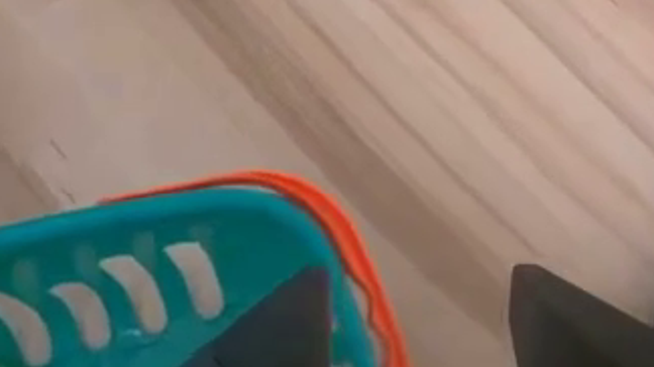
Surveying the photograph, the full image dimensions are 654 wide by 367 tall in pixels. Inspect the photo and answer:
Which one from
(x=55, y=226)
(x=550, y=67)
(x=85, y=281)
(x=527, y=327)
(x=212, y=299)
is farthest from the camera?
(x=550, y=67)

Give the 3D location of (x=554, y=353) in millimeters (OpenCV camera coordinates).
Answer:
(30, 23, 86)

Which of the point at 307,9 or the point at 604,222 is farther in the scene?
the point at 307,9

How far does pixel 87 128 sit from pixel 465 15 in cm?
21.1

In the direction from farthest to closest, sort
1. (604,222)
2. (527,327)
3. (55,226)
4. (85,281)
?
1. (604,222)
2. (85,281)
3. (55,226)
4. (527,327)

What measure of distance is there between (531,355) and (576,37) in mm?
311

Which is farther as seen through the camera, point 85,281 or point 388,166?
point 388,166

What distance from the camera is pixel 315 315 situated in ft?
0.28

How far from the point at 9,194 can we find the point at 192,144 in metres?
0.09

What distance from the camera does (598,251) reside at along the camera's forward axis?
1.077 ft

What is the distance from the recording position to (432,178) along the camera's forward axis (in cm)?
33.5

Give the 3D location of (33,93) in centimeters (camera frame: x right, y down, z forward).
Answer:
(-14.8, -4.6, 33.9)

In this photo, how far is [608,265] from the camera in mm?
327

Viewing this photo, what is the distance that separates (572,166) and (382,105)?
106mm

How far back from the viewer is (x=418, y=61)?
0.35m

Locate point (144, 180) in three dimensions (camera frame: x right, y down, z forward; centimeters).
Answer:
(-9.0, -0.2, 32.9)

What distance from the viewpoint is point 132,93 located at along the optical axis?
0.34 metres

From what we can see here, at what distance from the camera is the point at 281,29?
1.167 ft

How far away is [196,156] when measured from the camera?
13.14 inches

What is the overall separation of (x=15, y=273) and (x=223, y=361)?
0.21 metres

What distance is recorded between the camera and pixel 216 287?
31.1cm

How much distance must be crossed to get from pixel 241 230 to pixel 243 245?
1.5cm

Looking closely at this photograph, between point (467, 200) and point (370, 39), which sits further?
point (370, 39)
